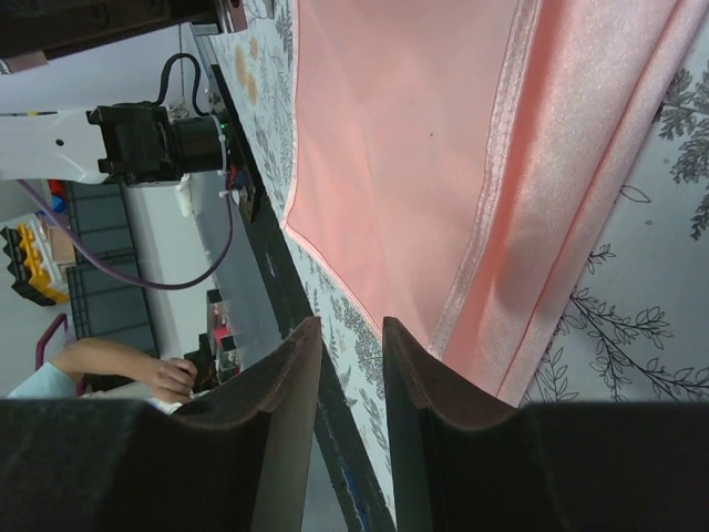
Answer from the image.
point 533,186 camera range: 14.6 cm
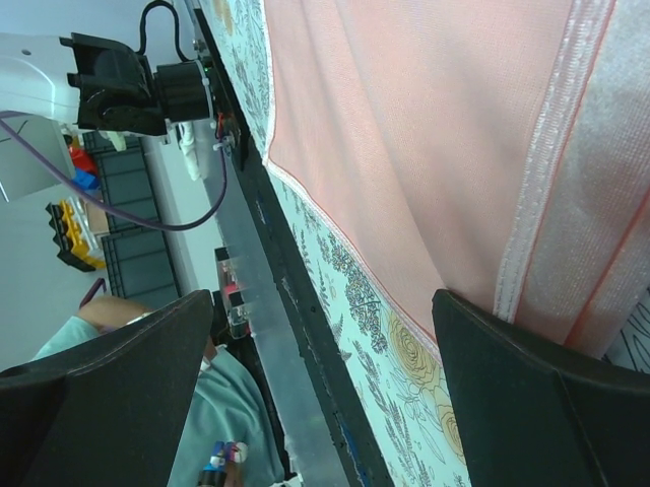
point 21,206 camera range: 252.6 cm
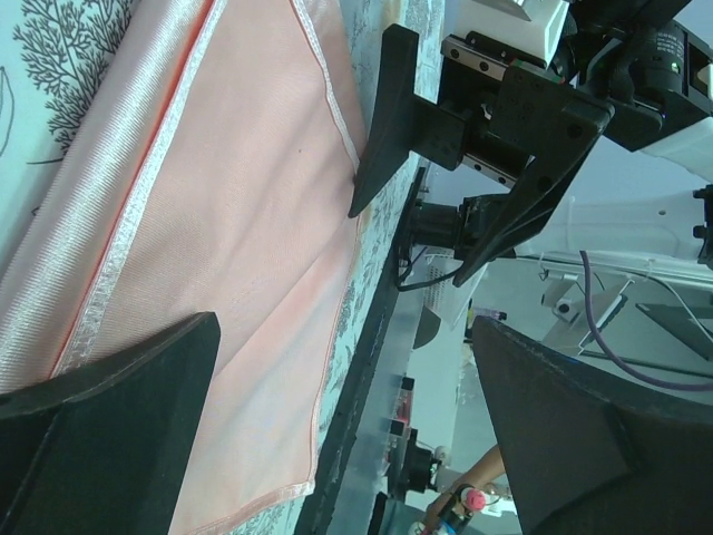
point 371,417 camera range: 59.4 cm
